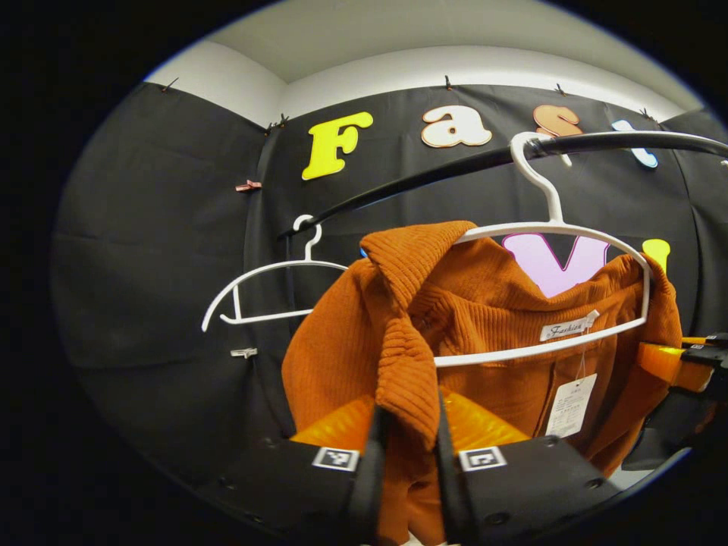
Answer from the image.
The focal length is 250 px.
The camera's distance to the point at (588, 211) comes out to 44.4 cm.
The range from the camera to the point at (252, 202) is 96.1 cm.
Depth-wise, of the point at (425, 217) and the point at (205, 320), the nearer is the point at (205, 320).
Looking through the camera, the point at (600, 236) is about 12.4 cm away.
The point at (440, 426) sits 8.0 cm from the camera.
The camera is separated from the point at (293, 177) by 90.3 cm.
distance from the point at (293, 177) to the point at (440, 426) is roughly 102.6 cm
